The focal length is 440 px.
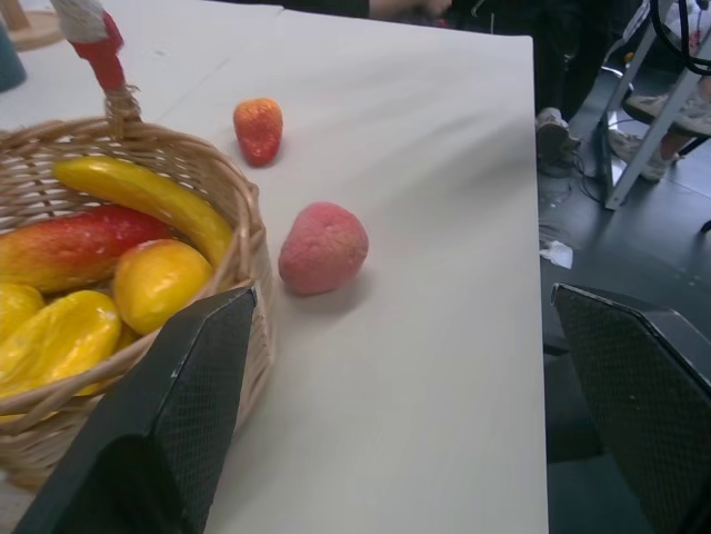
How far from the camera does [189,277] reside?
0.711 ft

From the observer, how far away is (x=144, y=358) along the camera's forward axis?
6.8cm

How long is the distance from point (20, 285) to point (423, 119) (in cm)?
39.2

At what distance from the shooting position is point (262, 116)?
391 mm

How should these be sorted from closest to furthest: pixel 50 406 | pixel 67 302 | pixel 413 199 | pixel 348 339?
pixel 50 406
pixel 67 302
pixel 348 339
pixel 413 199

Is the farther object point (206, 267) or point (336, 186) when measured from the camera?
point (336, 186)

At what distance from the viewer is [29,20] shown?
25.23 inches

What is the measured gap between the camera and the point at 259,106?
0.393m

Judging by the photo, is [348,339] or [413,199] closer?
[348,339]

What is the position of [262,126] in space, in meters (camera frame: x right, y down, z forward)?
(-0.081, -0.127, 0.392)

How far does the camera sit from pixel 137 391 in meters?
0.061

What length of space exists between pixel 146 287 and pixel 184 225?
7.2 centimetres

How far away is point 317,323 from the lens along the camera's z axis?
0.289 meters

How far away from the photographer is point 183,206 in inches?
10.58

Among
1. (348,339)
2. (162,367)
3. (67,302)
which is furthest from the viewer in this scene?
(348,339)

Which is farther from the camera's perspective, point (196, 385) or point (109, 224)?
point (109, 224)

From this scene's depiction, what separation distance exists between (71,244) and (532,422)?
0.289 m

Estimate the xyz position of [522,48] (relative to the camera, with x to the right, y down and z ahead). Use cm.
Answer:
(25.6, -33.3, 65.8)

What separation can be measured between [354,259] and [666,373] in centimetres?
22.0

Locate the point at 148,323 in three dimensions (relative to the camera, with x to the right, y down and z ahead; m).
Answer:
(-0.095, 0.025, 0.203)

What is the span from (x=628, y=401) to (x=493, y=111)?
48.3cm

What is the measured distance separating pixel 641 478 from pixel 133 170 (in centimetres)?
28.5

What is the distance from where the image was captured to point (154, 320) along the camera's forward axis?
203 millimetres
